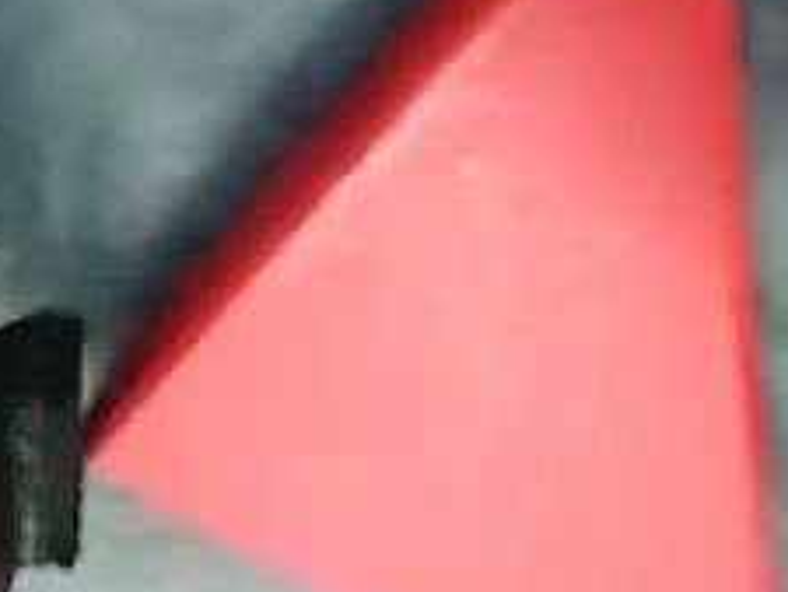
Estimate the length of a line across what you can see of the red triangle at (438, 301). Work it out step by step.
True size: about 3.9 cm
Edges: (163, 321), (750, 279)
Size in pixels = sqrt((750 - 163)^2 + (321 - 279)^2) = 589 px
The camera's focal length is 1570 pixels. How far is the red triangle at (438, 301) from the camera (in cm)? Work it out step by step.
Depth = focal length * true size / size in pixels = 1570 * 3.9 / 589 = 10.4 cm
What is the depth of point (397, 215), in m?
0.10
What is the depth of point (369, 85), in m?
0.10
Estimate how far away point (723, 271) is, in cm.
9.9
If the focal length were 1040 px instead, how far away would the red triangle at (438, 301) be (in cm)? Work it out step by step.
Depth = focal length * true size / size in pixels = 1040 * 3.9 / 589 = 6.9 cm
